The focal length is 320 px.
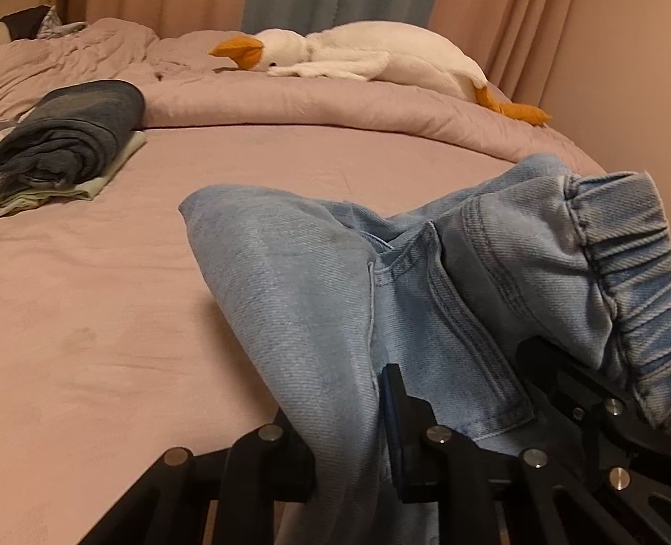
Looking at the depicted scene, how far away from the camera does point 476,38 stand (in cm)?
104.5

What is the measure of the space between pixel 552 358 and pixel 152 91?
2.034 ft

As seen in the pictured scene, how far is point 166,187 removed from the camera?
1.091 feet

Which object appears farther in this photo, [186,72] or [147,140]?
[186,72]

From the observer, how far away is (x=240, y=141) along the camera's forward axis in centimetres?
43.9

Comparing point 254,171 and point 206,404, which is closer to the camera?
point 206,404

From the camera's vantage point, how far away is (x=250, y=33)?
0.965 metres

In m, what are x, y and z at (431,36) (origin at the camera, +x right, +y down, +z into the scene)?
(0.226, -0.607, 0.618)

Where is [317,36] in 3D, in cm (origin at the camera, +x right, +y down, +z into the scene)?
(-6.2, -64.0, 68.5)

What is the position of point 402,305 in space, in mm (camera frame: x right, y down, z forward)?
(27, 13, 125)

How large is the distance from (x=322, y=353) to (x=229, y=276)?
1.53 inches

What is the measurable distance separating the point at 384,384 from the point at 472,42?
1569 mm

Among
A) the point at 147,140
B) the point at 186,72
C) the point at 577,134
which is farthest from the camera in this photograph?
the point at 577,134

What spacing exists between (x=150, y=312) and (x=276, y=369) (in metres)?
0.178

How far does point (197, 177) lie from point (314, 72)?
1.224 ft

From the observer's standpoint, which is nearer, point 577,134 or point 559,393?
point 559,393

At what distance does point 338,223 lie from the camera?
0.450 feet

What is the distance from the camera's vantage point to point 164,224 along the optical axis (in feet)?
0.932

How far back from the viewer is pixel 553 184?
7.9 centimetres

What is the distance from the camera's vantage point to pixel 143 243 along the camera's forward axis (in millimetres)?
261

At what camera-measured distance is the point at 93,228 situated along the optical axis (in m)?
0.266

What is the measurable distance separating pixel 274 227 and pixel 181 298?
0.513 feet

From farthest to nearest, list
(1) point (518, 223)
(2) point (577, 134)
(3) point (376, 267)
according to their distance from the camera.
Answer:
(2) point (577, 134)
(3) point (376, 267)
(1) point (518, 223)
